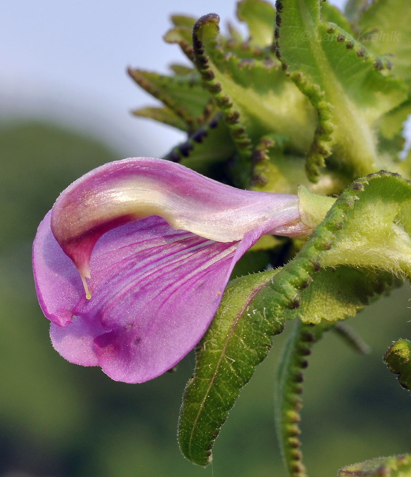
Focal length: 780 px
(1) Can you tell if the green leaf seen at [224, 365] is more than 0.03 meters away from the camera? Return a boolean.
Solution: True
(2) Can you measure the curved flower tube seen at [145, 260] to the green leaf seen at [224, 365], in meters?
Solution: 0.011 meters
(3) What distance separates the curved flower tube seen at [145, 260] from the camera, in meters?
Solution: 0.062 meters
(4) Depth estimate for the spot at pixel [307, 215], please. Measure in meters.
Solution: 0.062 meters
